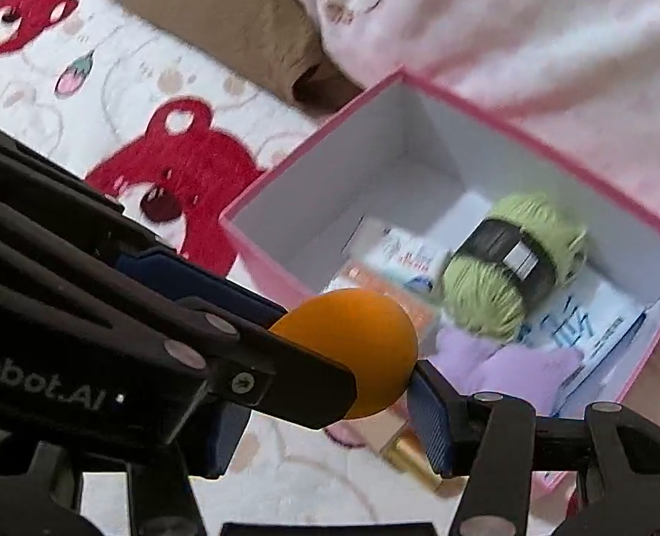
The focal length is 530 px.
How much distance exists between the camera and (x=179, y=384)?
0.08m

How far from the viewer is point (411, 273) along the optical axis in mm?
430

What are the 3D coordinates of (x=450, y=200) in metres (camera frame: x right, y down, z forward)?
(0.111, -0.062, 0.485)

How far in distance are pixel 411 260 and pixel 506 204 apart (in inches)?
3.52

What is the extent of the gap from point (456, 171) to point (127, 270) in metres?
0.40

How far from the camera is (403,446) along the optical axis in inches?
14.46

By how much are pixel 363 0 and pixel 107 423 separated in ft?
1.52

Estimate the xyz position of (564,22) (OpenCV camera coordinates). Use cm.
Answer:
(17.5, -18.1, 34.5)

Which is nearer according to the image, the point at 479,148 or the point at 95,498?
the point at 95,498

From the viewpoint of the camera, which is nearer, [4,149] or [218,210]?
[4,149]

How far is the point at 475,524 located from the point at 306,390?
6.9cm

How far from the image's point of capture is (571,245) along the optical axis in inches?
15.02

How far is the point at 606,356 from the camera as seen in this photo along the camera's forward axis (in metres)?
0.38

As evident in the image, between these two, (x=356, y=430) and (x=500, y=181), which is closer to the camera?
(x=356, y=430)

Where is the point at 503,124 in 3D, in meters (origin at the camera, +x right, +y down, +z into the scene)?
(0.134, -0.110, 0.390)

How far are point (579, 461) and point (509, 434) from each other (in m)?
0.02

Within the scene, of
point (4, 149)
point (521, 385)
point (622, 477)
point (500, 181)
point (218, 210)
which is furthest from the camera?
point (218, 210)

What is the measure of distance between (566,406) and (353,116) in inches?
11.12

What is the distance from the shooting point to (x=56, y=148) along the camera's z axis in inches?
22.79

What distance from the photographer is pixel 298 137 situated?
1.777ft

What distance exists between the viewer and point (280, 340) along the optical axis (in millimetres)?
114

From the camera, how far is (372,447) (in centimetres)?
37.8

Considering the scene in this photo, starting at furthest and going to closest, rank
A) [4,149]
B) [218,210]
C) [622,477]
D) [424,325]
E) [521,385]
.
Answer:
[218,210]
[424,325]
[521,385]
[4,149]
[622,477]
